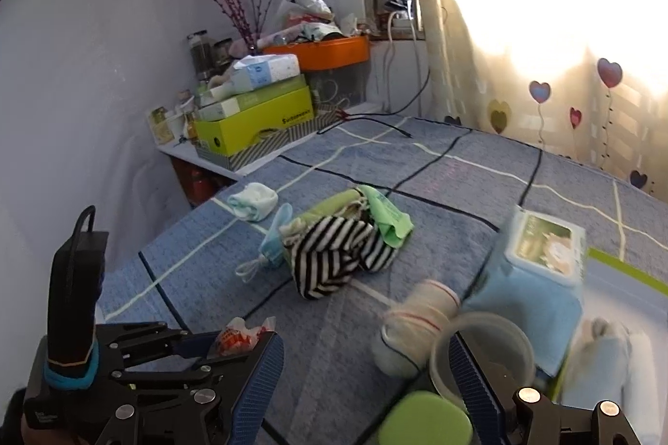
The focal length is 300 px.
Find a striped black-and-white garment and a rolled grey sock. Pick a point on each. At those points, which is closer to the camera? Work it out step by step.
Striped black-and-white garment: at (331, 258), depth ≈ 28.1 cm
Rolled grey sock: at (413, 330), depth ≈ 20.7 cm
Depths: 20.7 < 28.1
Answer: rolled grey sock
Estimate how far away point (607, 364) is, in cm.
15.3
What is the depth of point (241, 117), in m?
0.555
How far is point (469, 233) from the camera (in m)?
0.329
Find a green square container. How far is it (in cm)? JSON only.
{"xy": [423, 436], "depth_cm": 13.9}
